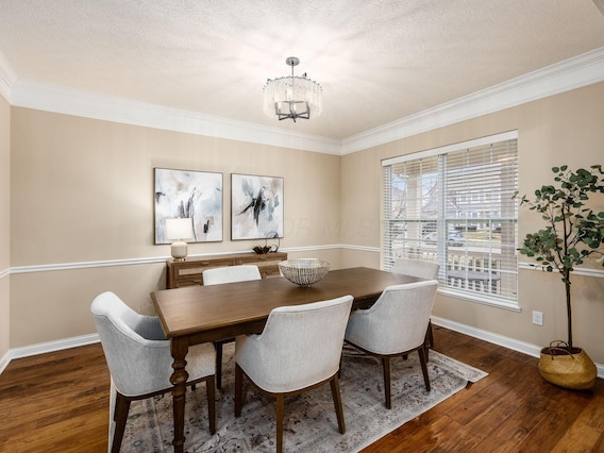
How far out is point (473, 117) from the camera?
334 cm

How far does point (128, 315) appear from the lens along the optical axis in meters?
2.05

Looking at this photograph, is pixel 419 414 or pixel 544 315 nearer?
pixel 419 414

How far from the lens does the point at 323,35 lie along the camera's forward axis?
218 cm

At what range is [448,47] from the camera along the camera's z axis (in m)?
2.33

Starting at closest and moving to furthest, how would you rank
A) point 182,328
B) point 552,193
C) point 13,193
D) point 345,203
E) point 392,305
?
point 182,328
point 392,305
point 552,193
point 13,193
point 345,203

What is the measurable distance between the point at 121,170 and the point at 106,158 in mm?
180

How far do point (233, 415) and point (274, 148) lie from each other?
11.3 ft

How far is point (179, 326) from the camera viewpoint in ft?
5.13

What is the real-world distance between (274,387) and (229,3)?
2.29 m

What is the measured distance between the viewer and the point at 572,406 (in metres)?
2.10

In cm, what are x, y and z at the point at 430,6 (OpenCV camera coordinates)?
(81, -138, 190)

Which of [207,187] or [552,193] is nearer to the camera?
[552,193]

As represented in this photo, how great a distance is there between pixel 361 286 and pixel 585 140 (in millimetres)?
2288

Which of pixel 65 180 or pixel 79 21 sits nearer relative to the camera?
pixel 79 21

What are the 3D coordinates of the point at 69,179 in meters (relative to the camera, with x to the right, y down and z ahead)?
(-2.40, -0.49, 3.17)

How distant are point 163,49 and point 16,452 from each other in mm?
2796

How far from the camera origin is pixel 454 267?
3.63 m

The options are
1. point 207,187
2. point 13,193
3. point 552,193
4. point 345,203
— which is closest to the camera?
point 552,193

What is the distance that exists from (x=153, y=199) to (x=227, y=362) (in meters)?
2.04

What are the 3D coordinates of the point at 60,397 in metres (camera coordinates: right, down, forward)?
(-1.82, 1.29, 2.30)

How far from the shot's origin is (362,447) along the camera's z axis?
1752mm

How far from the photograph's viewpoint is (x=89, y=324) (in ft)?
10.7
